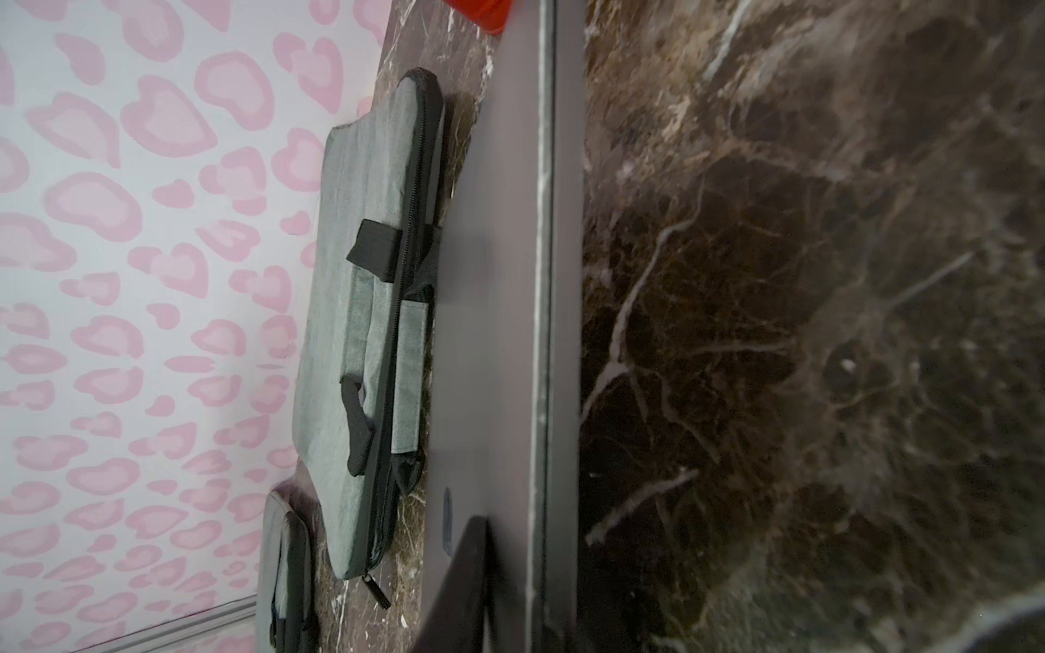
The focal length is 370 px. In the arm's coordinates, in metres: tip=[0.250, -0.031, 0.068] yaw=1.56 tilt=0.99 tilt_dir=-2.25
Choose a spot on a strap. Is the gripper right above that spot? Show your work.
Strap: at (375, 250)
Spot straight below the gripper: (657, 481)
Gap right in the image ≈ -0.199 m
Gap up in the image ≈ 0.118 m
Image right, in the arm's axes = (cos(yaw), sin(yaw)) = (cos(1.56), sin(1.56)) = (0.011, 1.000)
Image up, in the arm's axes = (-sin(yaw), cos(yaw)) = (-1.000, 0.011)
Move = gap right * image right + gap up * image up = -0.199 * (0.011, 1.000) + 0.118 * (-1.000, 0.011) = (-0.120, -0.198) m
New position = tip + move = (0.250, -0.031) + (-0.120, -0.198) = (0.130, -0.229) m
Length of the move = sqrt((-0.120)^2 + (-0.198)^2) = 0.232 m
Lined up (within 0.02 m)? 0.232 >= 0.02, so no
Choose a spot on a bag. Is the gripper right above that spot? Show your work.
Bag: at (357, 400)
Spot straight below the gripper: (657, 481)
Gap right in the image ≈ -0.239 m
Gap up in the image ≈ 0.011 m
Image right, in the arm's axes = (cos(yaw), sin(yaw)) = (cos(1.56), sin(1.56)) = (0.011, 1.000)
Image up, in the arm's axes = (-sin(yaw), cos(yaw)) = (-1.000, 0.011)
Move = gap right * image right + gap up * image up = -0.239 * (0.011, 1.000) + 0.011 * (-1.000, 0.011) = (-0.014, -0.239) m
New position = tip + move = (0.250, -0.031) + (-0.014, -0.239) = (0.236, -0.270) m
Length of the move = sqrt((-0.014)^2 + (-0.239)^2) = 0.239 m
Lined up (within 0.02 m)? 0.239 >= 0.02, so no
